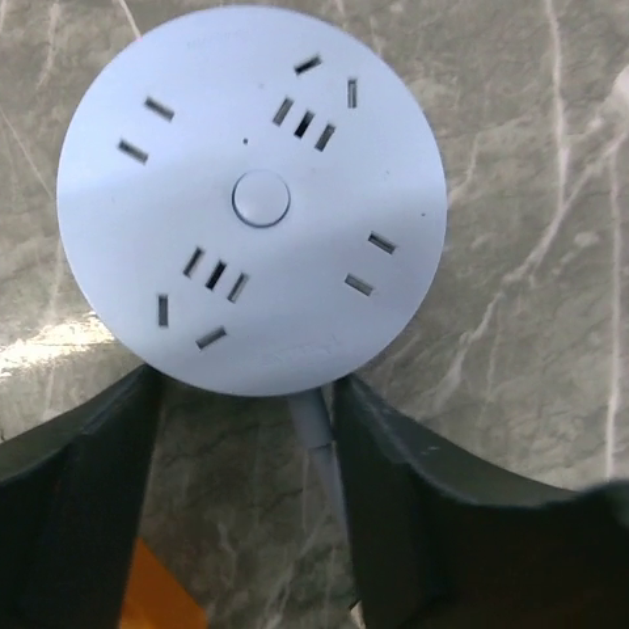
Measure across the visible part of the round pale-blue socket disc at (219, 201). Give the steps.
True span ≈ 8.8 cm
Opposite edges: (58, 201), (446, 201)
Apparent span = 446 - 58 = 388 px
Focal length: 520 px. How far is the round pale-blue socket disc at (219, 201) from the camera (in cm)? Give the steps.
Distance from the camera = focal length × true span / apparent span = 520 × 8.8 / 388 = 11.8 cm
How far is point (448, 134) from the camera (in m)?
0.168
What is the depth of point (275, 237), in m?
0.115
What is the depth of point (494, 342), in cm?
16.9
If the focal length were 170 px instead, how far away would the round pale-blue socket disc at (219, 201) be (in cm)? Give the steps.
Distance from the camera = focal length × true span / apparent span = 170 × 8.8 / 388 = 3.9 cm
